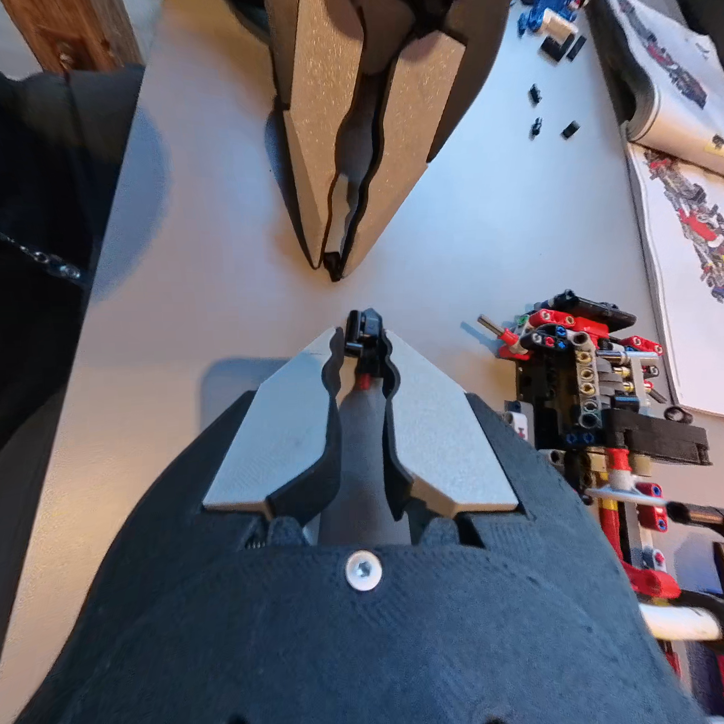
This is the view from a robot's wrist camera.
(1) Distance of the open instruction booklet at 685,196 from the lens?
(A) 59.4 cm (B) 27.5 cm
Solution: (B)
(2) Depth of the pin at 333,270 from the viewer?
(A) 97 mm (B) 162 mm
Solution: (B)
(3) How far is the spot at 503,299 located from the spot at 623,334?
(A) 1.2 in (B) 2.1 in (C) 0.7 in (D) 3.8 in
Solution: (D)
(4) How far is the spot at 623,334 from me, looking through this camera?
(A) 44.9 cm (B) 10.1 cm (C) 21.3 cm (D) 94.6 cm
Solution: (C)
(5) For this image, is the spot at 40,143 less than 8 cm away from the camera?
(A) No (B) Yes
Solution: (A)
